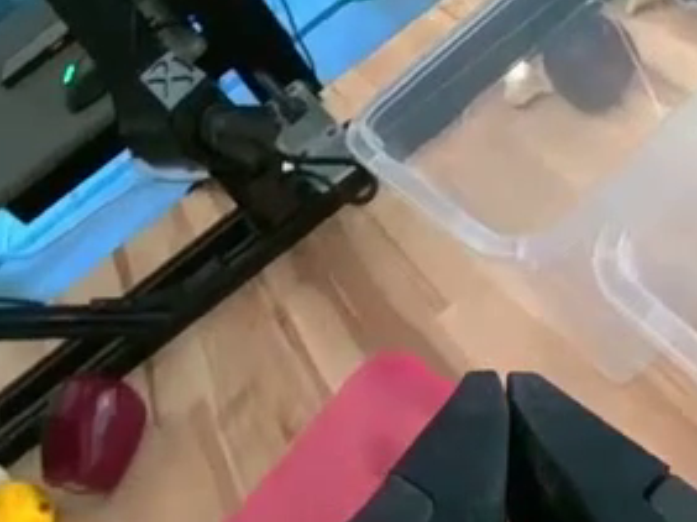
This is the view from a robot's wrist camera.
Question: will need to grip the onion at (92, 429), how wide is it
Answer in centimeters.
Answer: ~6cm.

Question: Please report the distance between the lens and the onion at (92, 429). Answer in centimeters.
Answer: ~57cm.

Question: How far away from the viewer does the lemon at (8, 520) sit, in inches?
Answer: ~23in.

